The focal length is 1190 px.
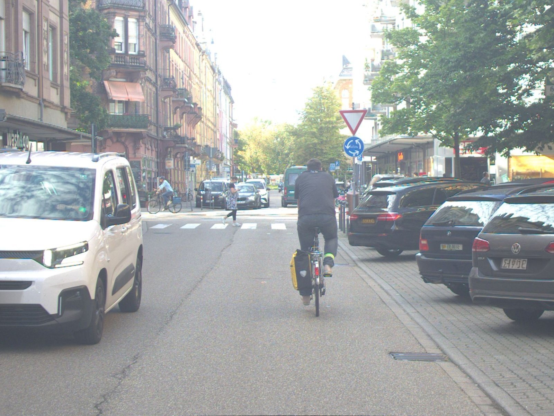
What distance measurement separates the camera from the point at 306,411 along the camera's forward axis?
813cm

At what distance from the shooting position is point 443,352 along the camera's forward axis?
11223mm

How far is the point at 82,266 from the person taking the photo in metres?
10.6

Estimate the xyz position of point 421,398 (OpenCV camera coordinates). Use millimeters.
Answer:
(1061, 1385, 8689)

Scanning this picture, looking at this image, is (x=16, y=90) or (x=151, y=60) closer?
(x=16, y=90)

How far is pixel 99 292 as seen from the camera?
35.0 feet

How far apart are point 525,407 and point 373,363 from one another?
222 cm

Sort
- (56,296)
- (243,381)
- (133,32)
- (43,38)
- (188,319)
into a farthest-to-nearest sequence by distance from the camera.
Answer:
(133,32), (43,38), (188,319), (56,296), (243,381)

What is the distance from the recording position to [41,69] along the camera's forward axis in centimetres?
4009

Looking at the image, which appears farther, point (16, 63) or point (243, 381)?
point (16, 63)

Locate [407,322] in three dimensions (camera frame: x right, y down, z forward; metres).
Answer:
(1.46, 1.28, 13.29)

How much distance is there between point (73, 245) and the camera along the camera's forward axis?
418 inches

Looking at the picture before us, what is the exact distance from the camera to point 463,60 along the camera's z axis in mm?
31784

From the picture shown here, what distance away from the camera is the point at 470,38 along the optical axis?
34.0 meters

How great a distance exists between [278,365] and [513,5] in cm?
2519

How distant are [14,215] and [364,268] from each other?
406 inches

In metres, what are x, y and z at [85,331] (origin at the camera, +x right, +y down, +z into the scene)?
(-1.73, 1.10, 10.70)

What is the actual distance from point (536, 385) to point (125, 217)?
454 cm

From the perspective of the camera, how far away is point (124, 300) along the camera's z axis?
12.0 metres

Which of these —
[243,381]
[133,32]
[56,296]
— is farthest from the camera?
[133,32]

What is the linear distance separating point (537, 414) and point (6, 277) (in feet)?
15.8

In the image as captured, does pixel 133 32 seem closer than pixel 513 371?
No

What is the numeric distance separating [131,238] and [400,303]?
4.43 m
